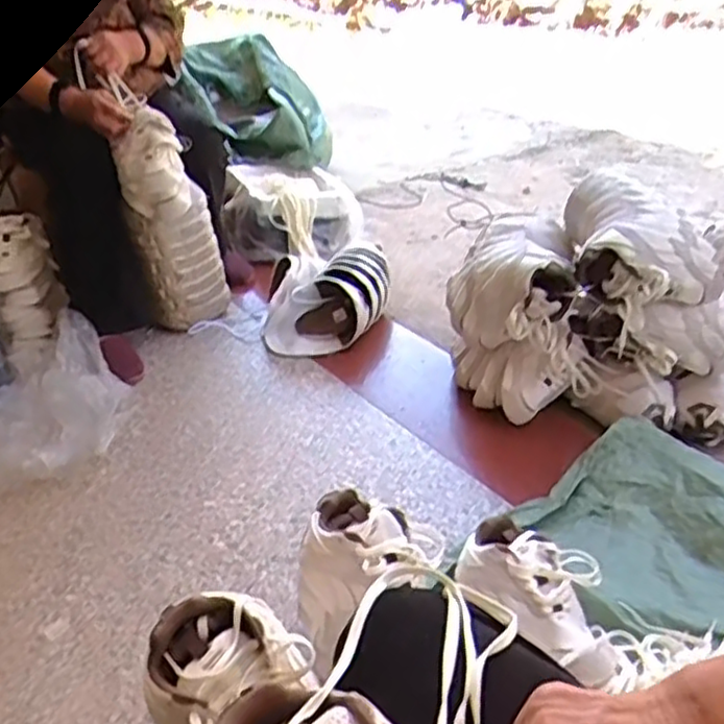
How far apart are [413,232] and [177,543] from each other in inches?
56.70

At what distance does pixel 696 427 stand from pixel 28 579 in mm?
1141

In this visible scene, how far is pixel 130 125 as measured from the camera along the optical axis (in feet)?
4.722

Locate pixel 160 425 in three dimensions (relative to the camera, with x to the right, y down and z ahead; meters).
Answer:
(-0.384, 0.120, 1.378)

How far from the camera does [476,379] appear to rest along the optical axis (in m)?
1.354

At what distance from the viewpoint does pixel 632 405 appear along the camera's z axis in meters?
1.301

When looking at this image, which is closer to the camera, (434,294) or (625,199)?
(625,199)

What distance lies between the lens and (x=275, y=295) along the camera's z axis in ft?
5.347

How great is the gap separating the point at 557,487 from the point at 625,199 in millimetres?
556

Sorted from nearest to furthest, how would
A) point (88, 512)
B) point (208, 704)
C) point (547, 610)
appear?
point (208, 704)
point (547, 610)
point (88, 512)

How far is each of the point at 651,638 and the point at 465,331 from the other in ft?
2.031

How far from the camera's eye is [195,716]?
0.613 meters

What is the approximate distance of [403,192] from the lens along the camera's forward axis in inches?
107.04

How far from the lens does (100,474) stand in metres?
1.269

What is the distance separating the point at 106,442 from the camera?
1.320 meters

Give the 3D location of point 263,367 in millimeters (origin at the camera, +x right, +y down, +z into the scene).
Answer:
(-209, 12, 1538)

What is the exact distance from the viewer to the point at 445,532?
1119 mm

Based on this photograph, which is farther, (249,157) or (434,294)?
(249,157)

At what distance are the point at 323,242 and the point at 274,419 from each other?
75.9cm

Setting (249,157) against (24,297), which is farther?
(249,157)

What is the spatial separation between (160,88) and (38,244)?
0.477m

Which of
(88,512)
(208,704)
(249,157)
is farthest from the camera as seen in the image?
(249,157)

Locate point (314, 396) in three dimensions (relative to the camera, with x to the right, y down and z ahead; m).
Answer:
(-0.094, 0.069, 1.434)
